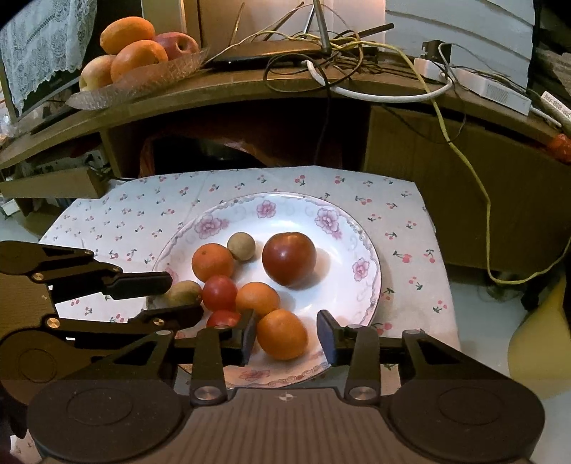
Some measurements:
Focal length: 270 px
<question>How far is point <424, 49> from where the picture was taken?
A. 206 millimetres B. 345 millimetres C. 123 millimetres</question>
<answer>B</answer>
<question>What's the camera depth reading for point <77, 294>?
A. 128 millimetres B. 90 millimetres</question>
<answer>A</answer>
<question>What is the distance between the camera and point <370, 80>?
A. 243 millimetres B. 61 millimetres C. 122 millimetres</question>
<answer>A</answer>
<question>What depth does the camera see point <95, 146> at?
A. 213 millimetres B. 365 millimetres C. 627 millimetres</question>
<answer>B</answer>
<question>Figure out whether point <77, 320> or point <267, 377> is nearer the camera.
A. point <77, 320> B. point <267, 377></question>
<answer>A</answer>
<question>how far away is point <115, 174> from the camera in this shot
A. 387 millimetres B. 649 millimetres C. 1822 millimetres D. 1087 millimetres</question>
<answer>A</answer>
